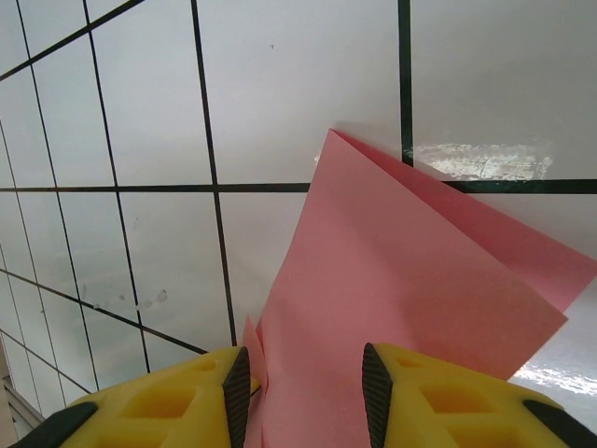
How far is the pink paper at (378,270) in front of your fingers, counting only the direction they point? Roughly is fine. 0.05 metres
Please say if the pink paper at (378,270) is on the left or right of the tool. Right
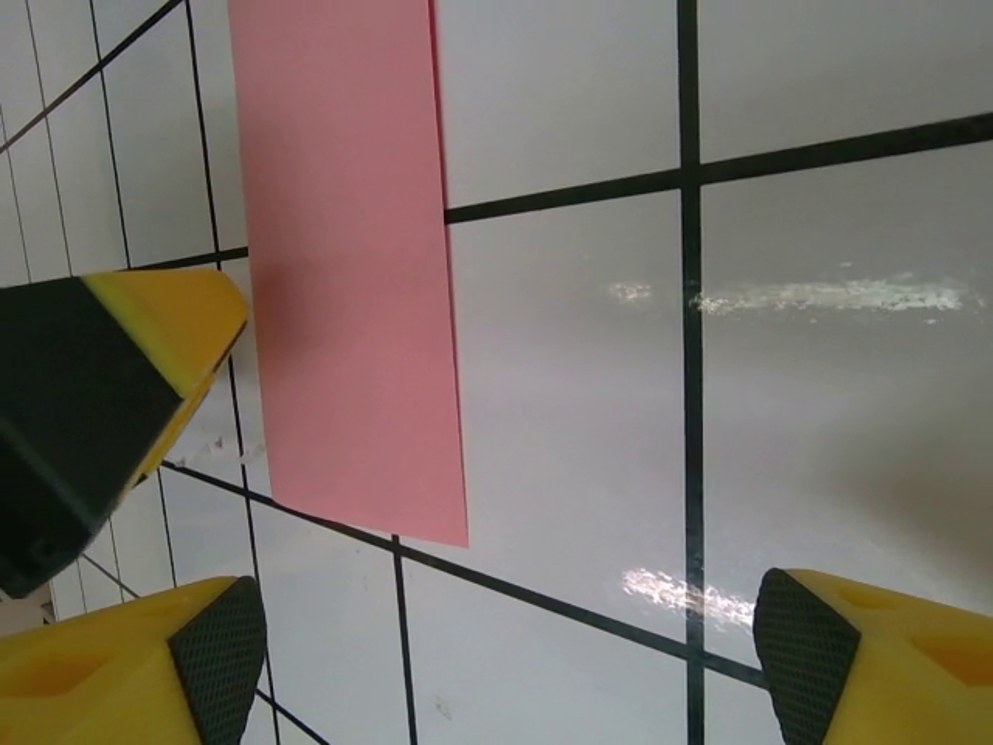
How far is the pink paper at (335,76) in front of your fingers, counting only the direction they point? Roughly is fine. 0.13 metres
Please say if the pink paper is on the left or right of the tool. Left
